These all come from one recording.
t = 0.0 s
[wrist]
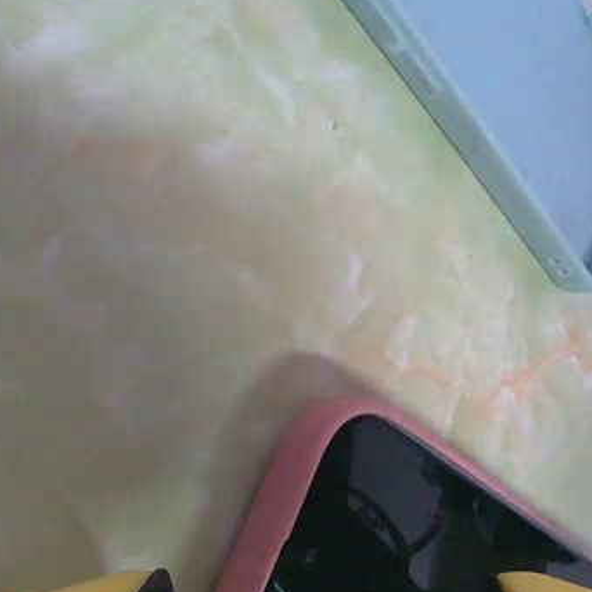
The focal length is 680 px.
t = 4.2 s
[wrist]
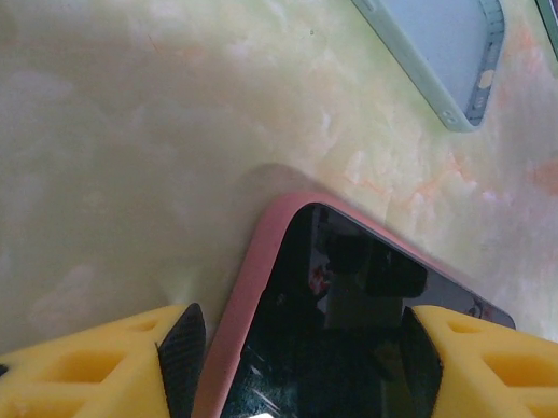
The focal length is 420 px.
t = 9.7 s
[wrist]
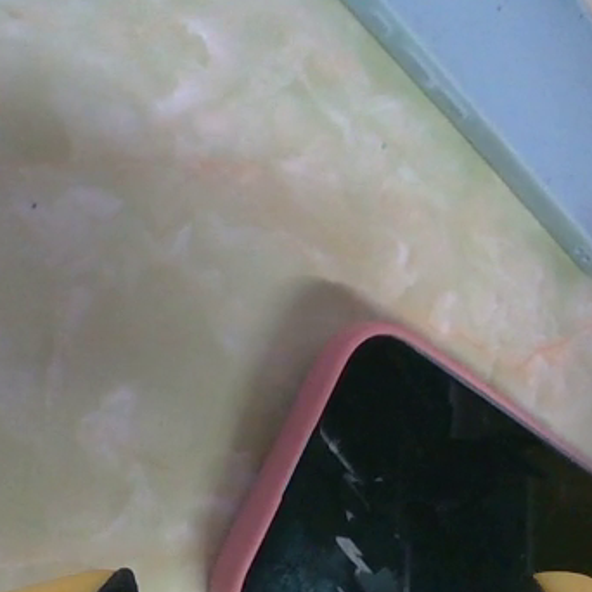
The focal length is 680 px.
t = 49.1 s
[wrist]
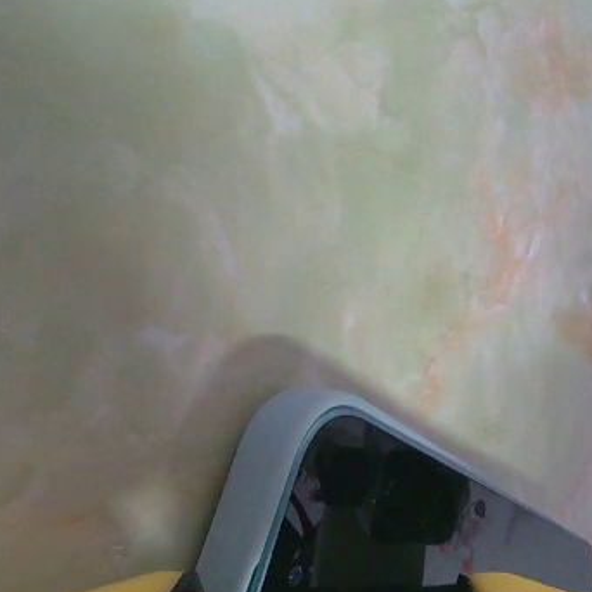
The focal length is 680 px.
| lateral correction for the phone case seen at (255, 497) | Left. |
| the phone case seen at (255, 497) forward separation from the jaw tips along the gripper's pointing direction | 1.0 cm. |
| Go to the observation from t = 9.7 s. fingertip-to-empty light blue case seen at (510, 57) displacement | Right 5.2 cm; up 5.1 cm; forward 14.8 cm. |
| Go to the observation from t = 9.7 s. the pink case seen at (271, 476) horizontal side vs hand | Left. |
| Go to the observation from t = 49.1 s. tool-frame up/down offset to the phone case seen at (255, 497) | Up 0.3 cm. |
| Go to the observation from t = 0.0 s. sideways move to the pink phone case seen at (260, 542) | Left 1.1 cm. |
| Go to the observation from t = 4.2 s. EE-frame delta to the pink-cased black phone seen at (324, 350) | Right 0.6 cm; down 2.6 cm; forward 0.7 cm. |
